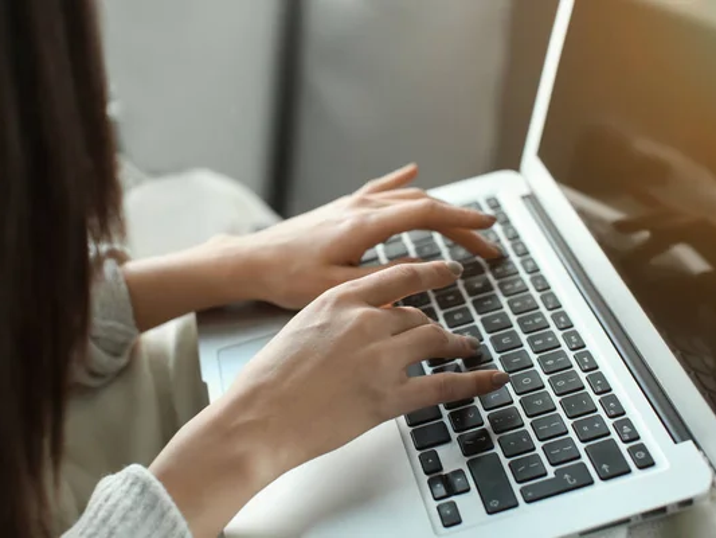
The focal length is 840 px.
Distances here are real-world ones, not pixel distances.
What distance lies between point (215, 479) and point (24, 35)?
28cm

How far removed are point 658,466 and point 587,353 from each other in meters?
0.10

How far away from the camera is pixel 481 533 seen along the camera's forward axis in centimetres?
49

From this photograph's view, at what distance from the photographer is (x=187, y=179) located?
106 centimetres

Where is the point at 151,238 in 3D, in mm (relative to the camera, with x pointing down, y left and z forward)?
(-36, 249, 1013)

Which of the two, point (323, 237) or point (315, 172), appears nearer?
point (323, 237)

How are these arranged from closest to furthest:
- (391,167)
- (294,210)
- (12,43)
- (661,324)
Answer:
(12,43)
(661,324)
(391,167)
(294,210)

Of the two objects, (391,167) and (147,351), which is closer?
(147,351)

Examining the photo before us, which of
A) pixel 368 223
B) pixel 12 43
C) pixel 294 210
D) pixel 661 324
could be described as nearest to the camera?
pixel 12 43

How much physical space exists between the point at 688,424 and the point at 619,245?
140mm

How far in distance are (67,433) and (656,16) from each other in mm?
519

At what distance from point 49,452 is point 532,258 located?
0.39m

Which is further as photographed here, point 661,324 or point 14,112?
point 661,324

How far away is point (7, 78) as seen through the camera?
1.46ft

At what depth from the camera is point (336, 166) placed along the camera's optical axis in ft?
3.71

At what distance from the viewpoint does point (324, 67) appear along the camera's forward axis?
1088 mm

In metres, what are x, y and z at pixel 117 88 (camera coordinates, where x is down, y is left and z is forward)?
(-0.24, 0.32, 1.11)

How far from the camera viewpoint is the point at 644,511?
488 millimetres

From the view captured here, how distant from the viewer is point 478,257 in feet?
2.25

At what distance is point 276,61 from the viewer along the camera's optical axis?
1.18m

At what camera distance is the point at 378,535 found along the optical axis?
502 mm

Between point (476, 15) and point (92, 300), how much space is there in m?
0.50

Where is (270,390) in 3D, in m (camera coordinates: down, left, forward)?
(0.08, 0.06, 0.54)
